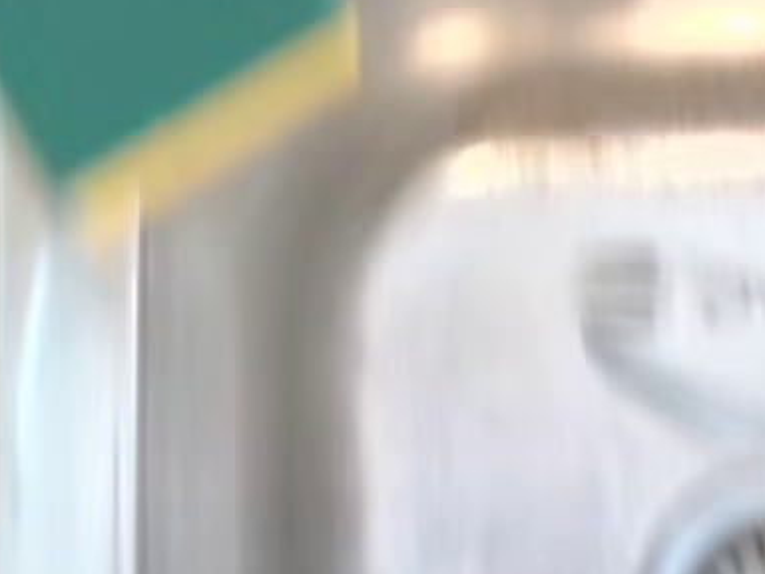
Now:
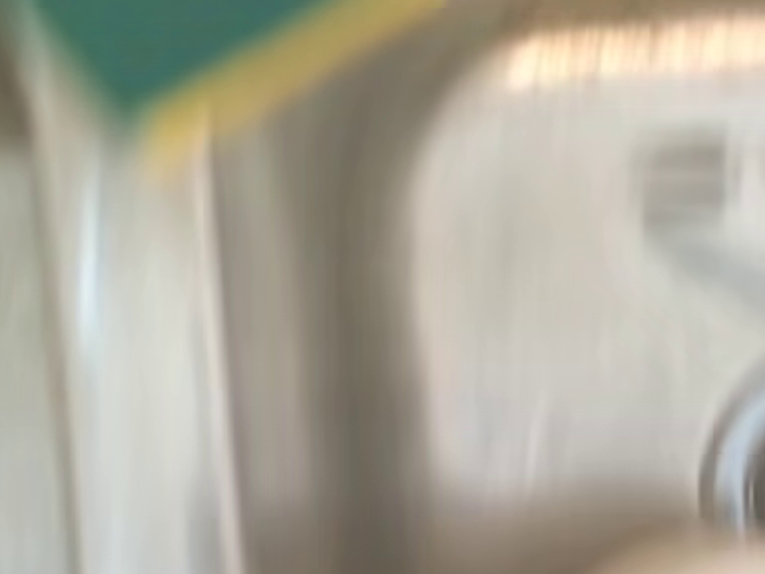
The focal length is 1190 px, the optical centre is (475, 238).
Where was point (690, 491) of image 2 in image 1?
out of view
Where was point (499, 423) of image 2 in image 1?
[437, 553]
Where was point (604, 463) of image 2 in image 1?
out of view
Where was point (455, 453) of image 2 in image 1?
out of view
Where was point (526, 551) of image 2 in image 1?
out of view
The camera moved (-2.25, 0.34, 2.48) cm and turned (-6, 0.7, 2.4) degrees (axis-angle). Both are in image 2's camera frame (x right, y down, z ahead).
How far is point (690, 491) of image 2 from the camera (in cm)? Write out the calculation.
Same point in image 1: out of view, so can't triangulate
Depth by eye ≈ 40.4 cm
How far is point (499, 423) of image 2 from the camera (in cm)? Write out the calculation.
Same point in image 1: (437, 553)
Lens distortion: small
Corrected for the turn = (437, 553) rotated by (6, -0.7, -2.4) degrees = (434, 424)
Shift in x = 434 − 499 = -65 px
Pixels from centre = 434 − 475 = -41 px
Depth = (focal length × move right − pixels from centre × move ahead) ÷ shift = (1190 × (-2.25) − (-41) × 2.48) ÷ (-65) = (-2677.5 − (-101.68)) ÷ (-65) = -2575.82 ÷ (-65) = 39.6 cm
